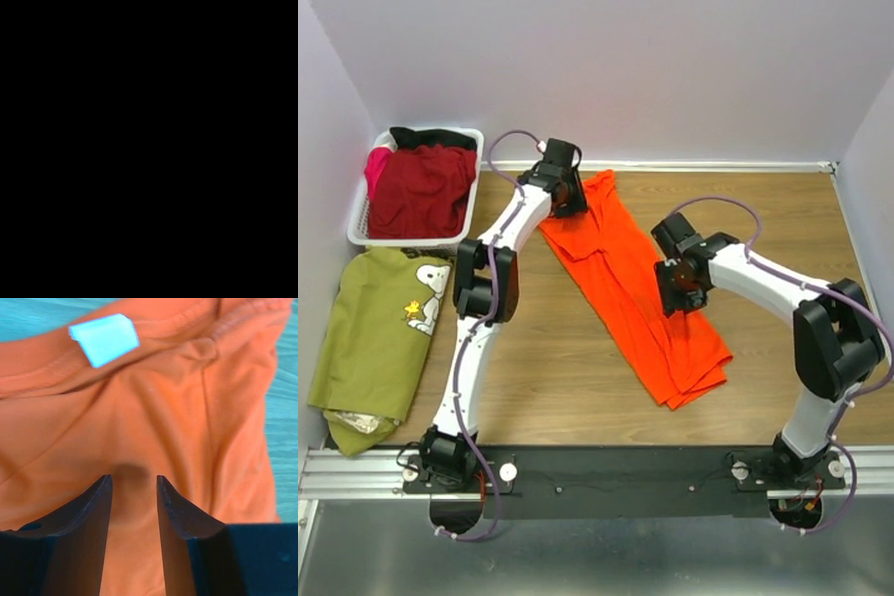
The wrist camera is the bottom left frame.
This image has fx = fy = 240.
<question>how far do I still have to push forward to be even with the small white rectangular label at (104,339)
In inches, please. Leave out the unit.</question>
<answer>1.6</answer>
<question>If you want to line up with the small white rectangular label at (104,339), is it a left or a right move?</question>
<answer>left</answer>
